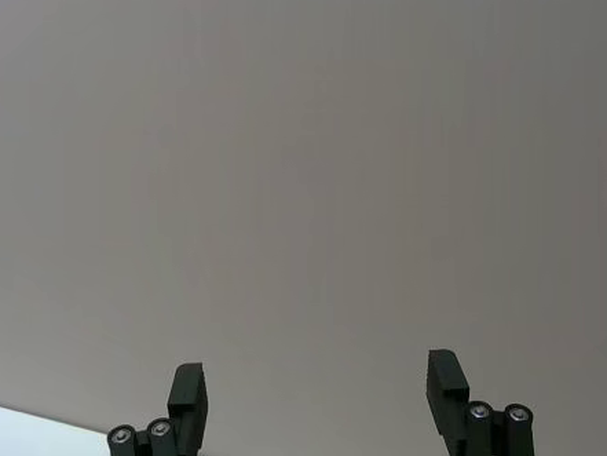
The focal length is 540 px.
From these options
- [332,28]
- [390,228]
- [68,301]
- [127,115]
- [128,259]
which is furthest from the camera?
[68,301]

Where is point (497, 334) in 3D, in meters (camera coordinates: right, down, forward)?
(0.111, 0.060, 0.310)

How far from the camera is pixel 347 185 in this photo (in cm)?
30.9

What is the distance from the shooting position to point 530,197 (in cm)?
27.6

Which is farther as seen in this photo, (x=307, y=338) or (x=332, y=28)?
(x=307, y=338)

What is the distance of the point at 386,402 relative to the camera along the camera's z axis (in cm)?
35.5

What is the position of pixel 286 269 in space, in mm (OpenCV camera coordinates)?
(-10, 26, 344)

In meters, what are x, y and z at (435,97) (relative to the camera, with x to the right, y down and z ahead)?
(0.067, -0.067, 0.274)

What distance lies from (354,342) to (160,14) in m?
0.231

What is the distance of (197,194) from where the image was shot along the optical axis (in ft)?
1.138

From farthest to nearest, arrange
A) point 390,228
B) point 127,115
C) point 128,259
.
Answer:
point 128,259, point 127,115, point 390,228

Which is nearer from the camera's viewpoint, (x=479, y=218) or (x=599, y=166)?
(x=599, y=166)

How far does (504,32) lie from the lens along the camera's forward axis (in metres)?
0.252

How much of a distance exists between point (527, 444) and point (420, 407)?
22.2cm

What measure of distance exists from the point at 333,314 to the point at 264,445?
13.4 centimetres

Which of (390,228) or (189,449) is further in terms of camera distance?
(390,228)

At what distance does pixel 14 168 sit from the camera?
1.289 ft

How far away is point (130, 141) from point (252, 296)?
129 millimetres

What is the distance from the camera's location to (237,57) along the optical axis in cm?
30.3

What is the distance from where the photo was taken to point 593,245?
10.77 inches

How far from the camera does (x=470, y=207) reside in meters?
0.289

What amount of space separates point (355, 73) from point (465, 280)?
12.9cm

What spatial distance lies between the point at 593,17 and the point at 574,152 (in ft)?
0.203
